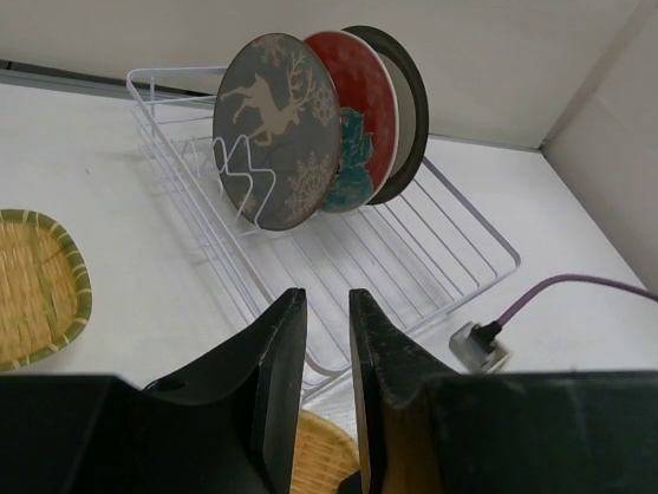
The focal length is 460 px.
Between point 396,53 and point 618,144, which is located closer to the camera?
point 396,53

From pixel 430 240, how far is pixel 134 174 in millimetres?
407

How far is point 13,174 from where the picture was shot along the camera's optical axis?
0.51 m

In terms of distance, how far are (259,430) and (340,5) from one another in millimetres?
720

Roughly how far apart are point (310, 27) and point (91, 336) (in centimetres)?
52.8

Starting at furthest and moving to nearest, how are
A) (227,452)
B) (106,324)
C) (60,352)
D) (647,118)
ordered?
(647,118) → (106,324) → (60,352) → (227,452)

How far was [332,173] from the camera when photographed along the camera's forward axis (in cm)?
44.8

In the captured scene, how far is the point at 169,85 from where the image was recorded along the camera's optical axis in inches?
27.73

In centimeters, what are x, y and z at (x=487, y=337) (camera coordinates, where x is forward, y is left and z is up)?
(38.5, -13.4, -7.6)

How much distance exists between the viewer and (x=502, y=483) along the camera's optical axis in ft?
0.10

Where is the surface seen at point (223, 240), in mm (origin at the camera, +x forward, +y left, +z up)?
(544, 122, 8)

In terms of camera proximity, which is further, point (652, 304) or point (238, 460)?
point (652, 304)

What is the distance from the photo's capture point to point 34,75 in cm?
61.8

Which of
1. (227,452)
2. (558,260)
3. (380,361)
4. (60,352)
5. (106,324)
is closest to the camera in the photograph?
(227,452)

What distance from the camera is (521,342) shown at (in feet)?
1.96

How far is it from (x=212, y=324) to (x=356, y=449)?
19.5 cm

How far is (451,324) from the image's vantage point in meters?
0.58

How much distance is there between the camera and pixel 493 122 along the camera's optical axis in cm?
95.5

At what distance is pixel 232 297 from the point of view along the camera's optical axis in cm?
49.8

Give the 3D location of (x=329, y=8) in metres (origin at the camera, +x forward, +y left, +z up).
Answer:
(0.679, 0.000, 0.352)

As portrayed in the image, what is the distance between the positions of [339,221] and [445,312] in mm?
186

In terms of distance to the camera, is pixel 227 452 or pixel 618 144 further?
pixel 618 144

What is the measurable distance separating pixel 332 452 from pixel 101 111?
0.52 metres
